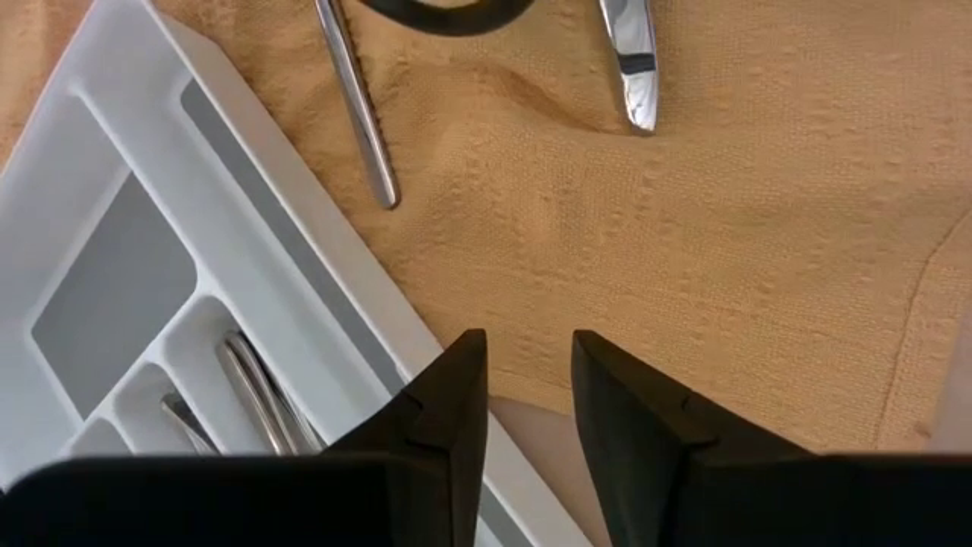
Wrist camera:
<question>Tell me how far the end effector's fingertips are from the tray at (167, 167). Give it in m.</question>
<answer>0.225 metres</answer>
